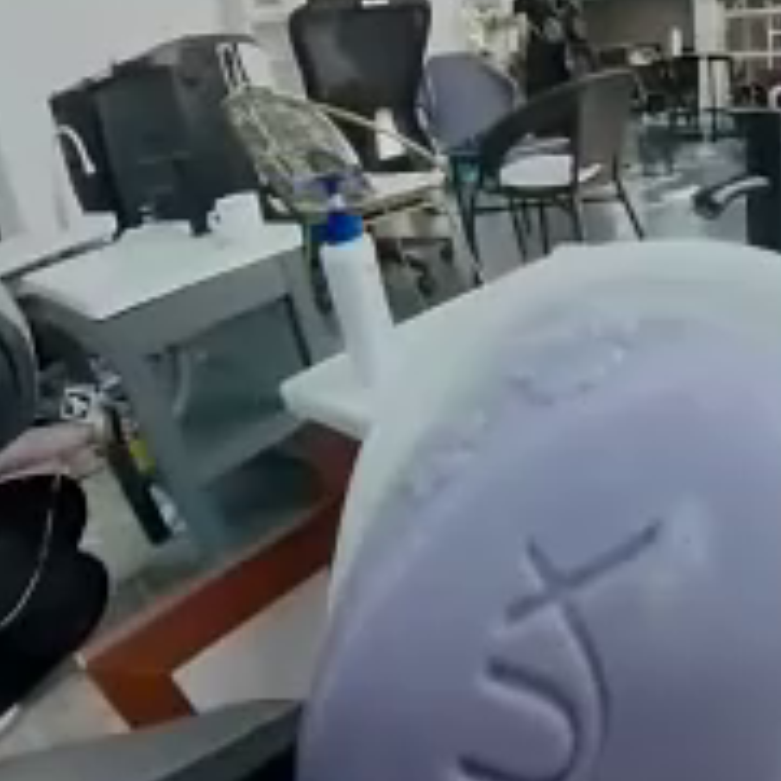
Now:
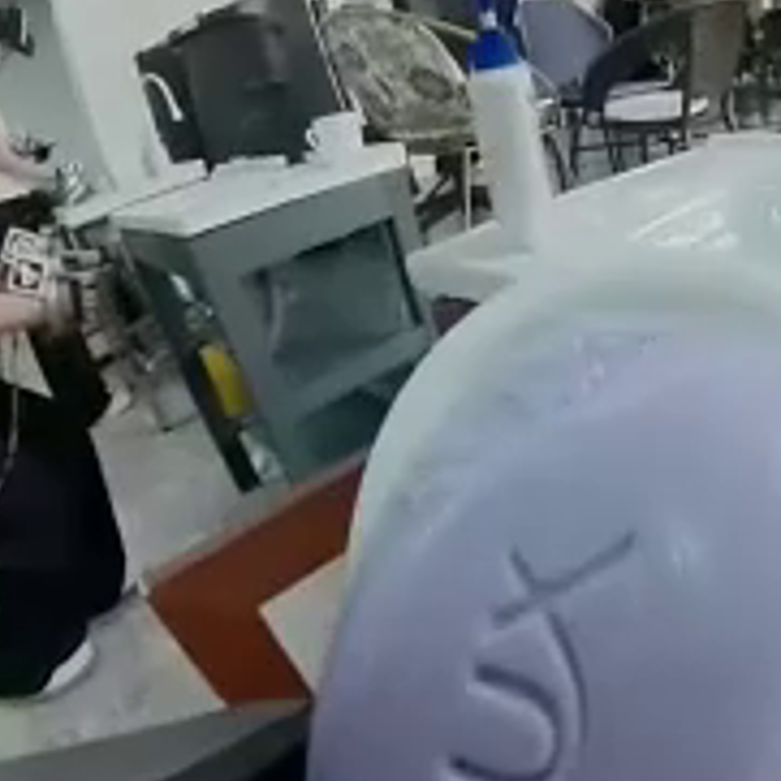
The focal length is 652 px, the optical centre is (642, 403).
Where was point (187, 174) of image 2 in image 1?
[98, 230]
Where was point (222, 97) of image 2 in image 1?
[135, 149]
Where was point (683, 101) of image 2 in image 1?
[573, 167]
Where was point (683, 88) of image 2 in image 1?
[573, 155]
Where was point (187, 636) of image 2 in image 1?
[106, 690]
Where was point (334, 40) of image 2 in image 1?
[238, 117]
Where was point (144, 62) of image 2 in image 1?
[58, 107]
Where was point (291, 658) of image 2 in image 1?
[196, 713]
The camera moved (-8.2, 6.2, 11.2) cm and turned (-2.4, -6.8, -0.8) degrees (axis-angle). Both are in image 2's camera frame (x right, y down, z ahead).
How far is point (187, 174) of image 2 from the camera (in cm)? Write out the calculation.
Same point in image 1: (98, 230)
Lens distortion: too large to triangulate
Depth: about 186.2 cm
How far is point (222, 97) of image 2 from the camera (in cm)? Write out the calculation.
Same point in image 1: (135, 149)
Lens distortion: too large to triangulate
Depth: about 225.6 cm
